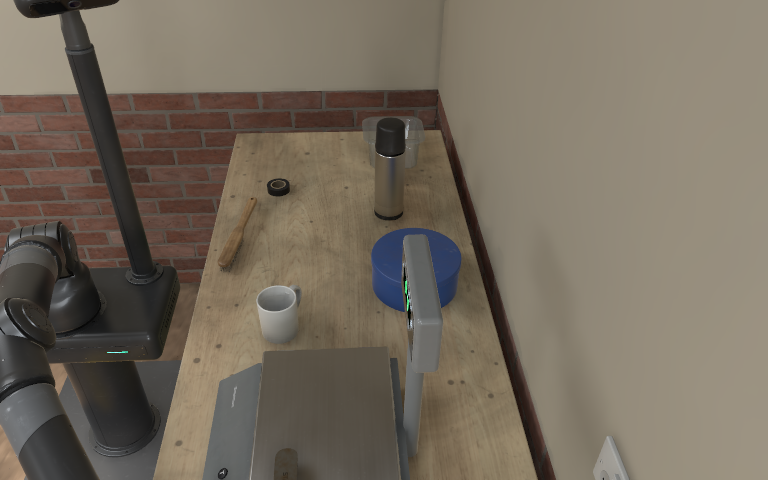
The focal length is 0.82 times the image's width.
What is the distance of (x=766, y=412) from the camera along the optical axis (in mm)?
525

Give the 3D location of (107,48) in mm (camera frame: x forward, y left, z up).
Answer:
(2104, 921, 638)

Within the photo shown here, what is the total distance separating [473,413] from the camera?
3.852 feet

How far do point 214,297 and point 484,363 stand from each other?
0.607 metres

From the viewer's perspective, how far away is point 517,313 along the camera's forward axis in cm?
128.8

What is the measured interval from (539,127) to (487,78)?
1.406 ft

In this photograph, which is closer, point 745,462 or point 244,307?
point 745,462

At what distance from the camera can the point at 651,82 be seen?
704 mm

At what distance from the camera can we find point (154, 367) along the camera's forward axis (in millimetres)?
2015

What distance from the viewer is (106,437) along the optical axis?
1.736m

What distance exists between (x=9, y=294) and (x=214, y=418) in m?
0.393

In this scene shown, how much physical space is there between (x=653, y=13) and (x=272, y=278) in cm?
100.3

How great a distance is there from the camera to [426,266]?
0.856 m

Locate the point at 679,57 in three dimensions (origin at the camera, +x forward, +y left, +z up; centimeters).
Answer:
(64.4, -30.1, 18.6)

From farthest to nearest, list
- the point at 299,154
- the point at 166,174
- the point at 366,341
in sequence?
the point at 166,174 > the point at 299,154 > the point at 366,341

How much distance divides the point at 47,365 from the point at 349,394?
0.468 m

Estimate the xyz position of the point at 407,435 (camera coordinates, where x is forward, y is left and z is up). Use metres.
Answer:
(1.051, -0.039, -0.325)

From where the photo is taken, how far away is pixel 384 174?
61.17 inches

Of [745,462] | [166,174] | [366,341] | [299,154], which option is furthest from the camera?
[166,174]

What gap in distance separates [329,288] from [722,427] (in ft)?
3.141

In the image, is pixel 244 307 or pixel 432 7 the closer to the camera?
pixel 244 307

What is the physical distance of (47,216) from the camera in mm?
2505

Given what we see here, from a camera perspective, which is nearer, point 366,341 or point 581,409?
point 581,409
